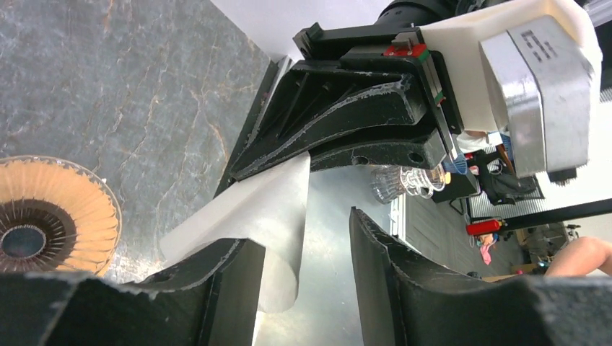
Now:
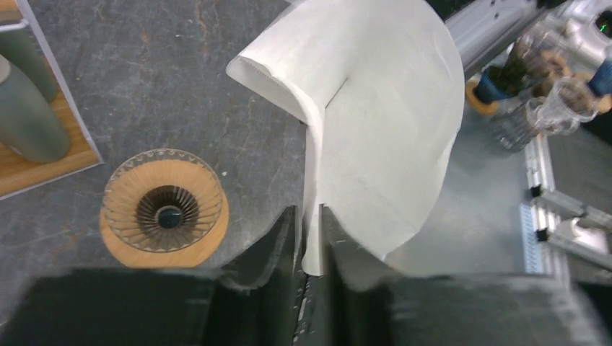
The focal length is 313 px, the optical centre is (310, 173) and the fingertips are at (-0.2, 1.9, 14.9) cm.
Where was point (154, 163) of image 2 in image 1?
[20, 166]
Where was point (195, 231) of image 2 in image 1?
[67, 260]
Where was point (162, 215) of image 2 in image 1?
[12, 237]
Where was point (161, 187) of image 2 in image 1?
[23, 200]
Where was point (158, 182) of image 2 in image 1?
[20, 192]
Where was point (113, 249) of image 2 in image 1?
out of view
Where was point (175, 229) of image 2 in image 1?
[27, 261]
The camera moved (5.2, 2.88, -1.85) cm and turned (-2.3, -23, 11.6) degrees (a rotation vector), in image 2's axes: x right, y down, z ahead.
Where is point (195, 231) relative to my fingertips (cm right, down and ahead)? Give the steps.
Same point in image 1: (67, 260)
Lens distortion: small
With the camera's turn undone = (67, 260) rotated by (2.3, 23, -11.6) degrees = (244, 260)
Shift in x = 244 - 195 = 49 px
Pixels from centre = 244 - 310 = -66 px
Depth = (focal length * move right - pixels from centre * move ahead) / shift = (313 * 5.2 - (-66) * (-1.85)) / 49 = (1627.6 - 122.1) / 49 = 1505.5 / 49 = 30.7 cm
Right of the camera: about -11.5 cm
Down from the camera: about 5.7 cm
From the fingertips = (right, down, depth) - fingertips = (-11.5, 5.7, 30.7) - (-0.2, 1.9, 14.9) = (-11.3, 3.8, 15.8) cm
Between the fingers? no
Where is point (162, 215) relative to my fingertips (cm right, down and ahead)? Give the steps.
Same point in image 1: (12, 237)
Lens distortion: small
With the camera's turn undone = (12, 237) rotated by (2.3, 23, -11.6) degrees = (205, 246)
Shift in x = 205 - 162 = 43 px
Pixels from centre = 205 - 310 = -105 px
Depth = (focal length * move right - pixels from centre * move ahead) / shift = (313 * 5.2 - (-105) * (-1.85)) / 43 = (1627.6 - 194.25) / 43 = 1433.35 / 43 = 33.3 cm
Right of the camera: about -15.9 cm
Down from the camera: about 4.6 cm
From the fingertips = (right, down, depth) - fingertips = (-15.9, 4.6, 33.3) - (-0.2, 1.9, 14.9) = (-15.7, 2.7, 18.4) cm
Between the fingers? no
